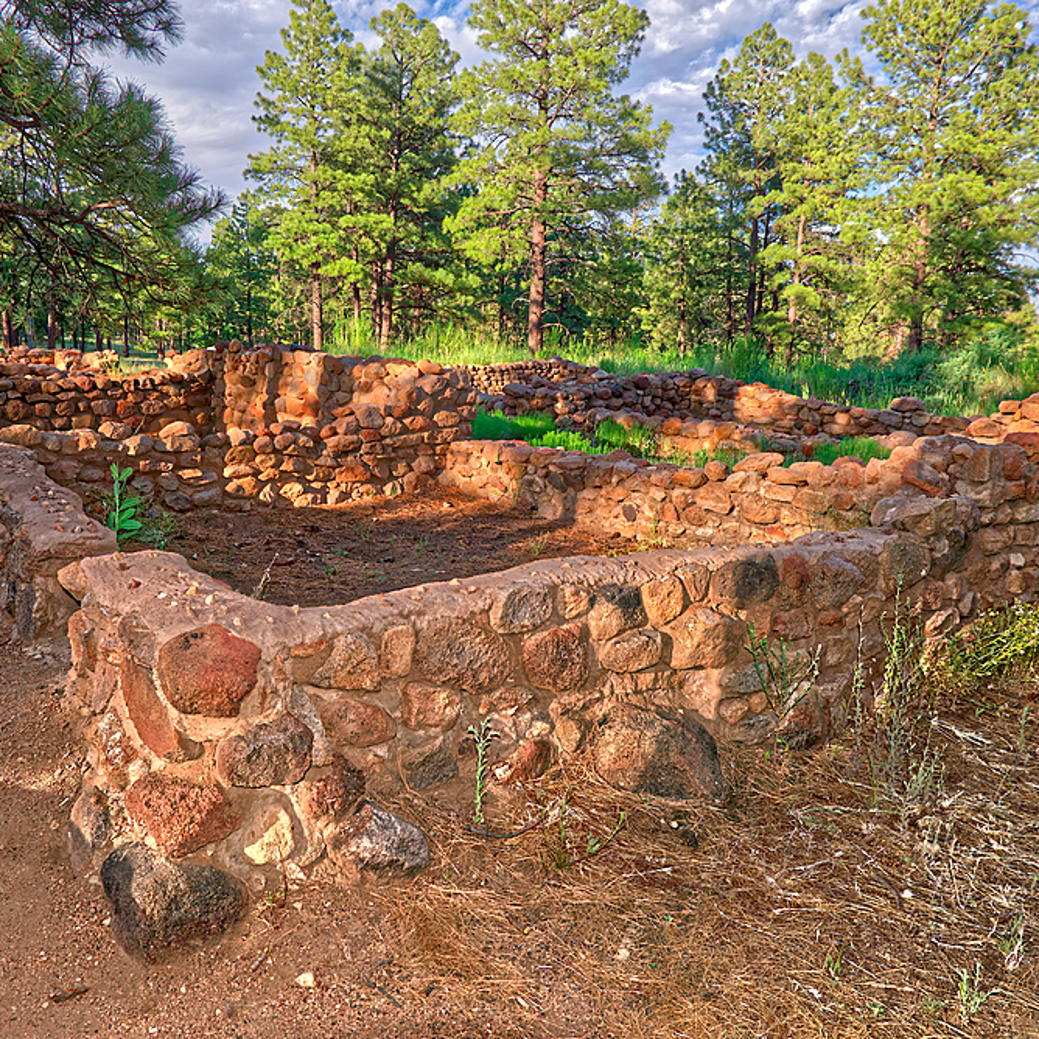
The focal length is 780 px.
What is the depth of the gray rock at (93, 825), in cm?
265.4
